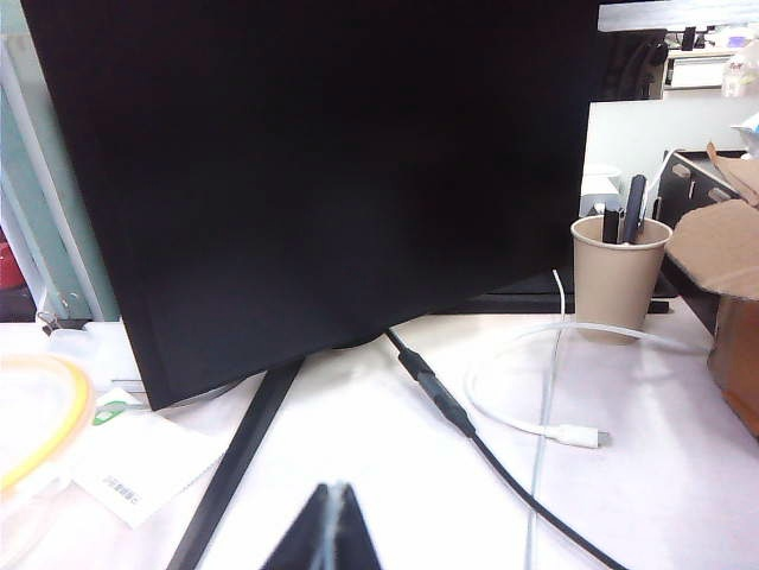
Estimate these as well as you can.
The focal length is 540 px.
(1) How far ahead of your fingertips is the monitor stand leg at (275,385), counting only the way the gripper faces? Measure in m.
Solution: It's 0.260 m.
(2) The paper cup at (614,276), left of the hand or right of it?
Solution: The paper cup at (614,276)? right.
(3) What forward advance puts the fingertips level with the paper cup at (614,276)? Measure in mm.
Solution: 311 mm ahead.
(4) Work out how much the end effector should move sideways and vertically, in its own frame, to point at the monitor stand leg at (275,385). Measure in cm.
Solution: Go 8.1 cm to the left and 18.8 cm down.
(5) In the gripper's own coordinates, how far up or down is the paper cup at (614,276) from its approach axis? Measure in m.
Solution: The TCP, moving up or down in the gripper frame to center on the paper cup at (614,276), needs to go 0.118 m down.
